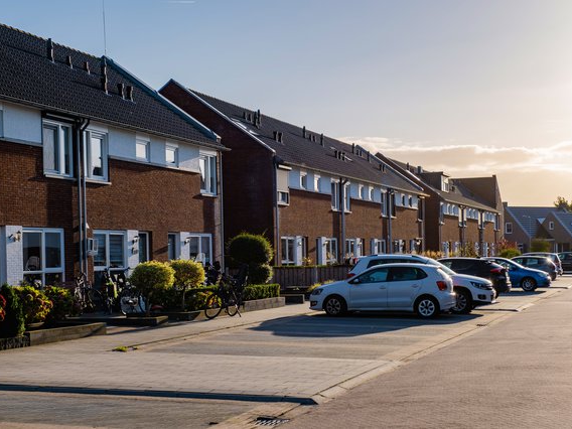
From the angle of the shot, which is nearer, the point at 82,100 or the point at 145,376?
the point at 145,376

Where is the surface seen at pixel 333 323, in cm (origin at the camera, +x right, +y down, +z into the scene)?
(117, 267, 2041)

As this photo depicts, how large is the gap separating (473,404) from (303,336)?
852cm

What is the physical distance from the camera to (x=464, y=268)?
98.9 ft

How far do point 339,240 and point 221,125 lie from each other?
32.0 feet

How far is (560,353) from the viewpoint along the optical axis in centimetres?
1345

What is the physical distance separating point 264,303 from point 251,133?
1423cm

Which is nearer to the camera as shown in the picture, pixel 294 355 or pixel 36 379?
pixel 36 379

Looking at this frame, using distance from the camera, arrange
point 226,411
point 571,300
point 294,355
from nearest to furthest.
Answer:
1. point 226,411
2. point 294,355
3. point 571,300

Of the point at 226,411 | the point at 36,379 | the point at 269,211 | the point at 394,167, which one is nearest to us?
the point at 226,411

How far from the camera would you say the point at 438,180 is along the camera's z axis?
7028 cm

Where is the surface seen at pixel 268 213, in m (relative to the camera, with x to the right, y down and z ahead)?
(-0.77, -0.02, 36.70)

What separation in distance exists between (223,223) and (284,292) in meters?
4.88

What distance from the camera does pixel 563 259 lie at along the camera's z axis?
58882 mm

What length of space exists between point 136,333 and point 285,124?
32.4 m

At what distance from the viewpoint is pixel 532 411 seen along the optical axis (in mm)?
8609

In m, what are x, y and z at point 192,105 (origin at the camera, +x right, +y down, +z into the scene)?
(-4.32, -5.07, 38.90)

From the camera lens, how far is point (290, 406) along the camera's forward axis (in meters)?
9.59

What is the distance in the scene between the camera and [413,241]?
58236 mm

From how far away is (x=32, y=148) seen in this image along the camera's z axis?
71.3 feet

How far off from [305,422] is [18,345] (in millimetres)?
8746

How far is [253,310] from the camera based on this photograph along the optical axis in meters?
24.6

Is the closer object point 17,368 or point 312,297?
point 17,368
